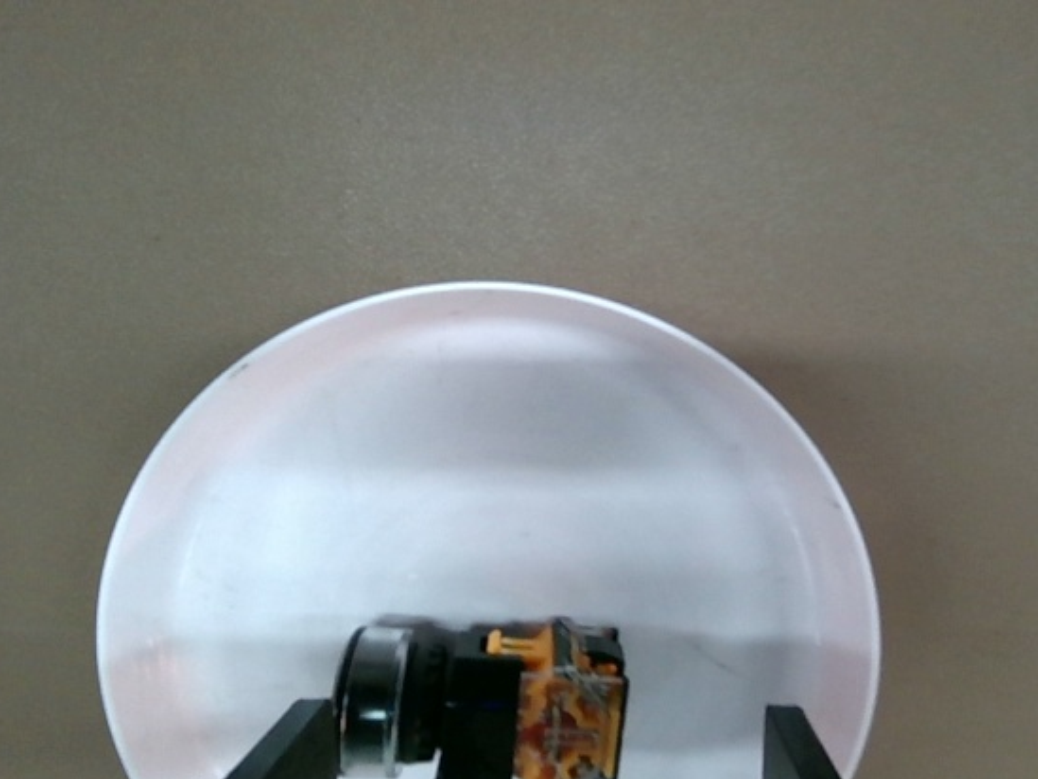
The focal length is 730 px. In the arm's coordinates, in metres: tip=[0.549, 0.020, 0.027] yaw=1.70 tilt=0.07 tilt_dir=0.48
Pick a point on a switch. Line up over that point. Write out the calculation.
Switch: pixel (541, 719)
Spot straight below the gripper: (556, 717)
Offset right in the picture ≈ -0.004 m
Offset up in the picture ≈ 0.000 m
Picture right, in the arm's axes = (cos(yaw), sin(yaw)) = (cos(1.70), sin(1.70)) = (-0.129, 0.992)
Picture up, in the arm's axes = (-sin(yaw), cos(yaw)) = (-0.992, -0.129)
Move = offset right × picture right + offset up × picture up = -0.004 × (-0.129, 0.992) + 0.000 × (-0.992, -0.129) = (0.001, -0.004) m
New position = tip + move = (0.549, 0.020) + (0.001, -0.004) = (0.550, 0.016) m
Distance to move = √(0.001² + (-0.004)²) = 0.004 m
Lined up before moving (within 0.02 m)? 0.004 < 0.02, so yes
